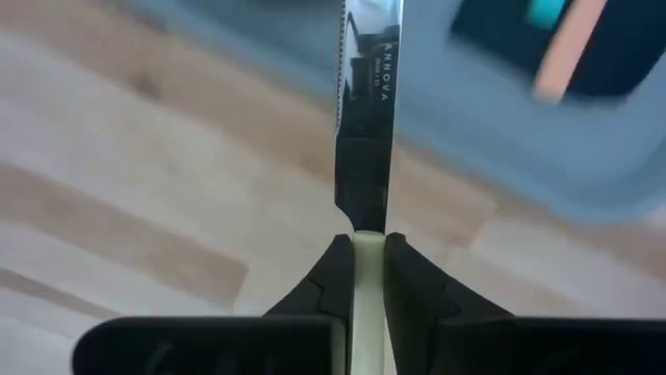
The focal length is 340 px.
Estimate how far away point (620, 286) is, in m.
0.267
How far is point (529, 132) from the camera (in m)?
0.232
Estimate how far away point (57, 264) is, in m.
0.265
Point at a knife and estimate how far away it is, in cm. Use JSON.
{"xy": [370, 20], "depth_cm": 8.8}
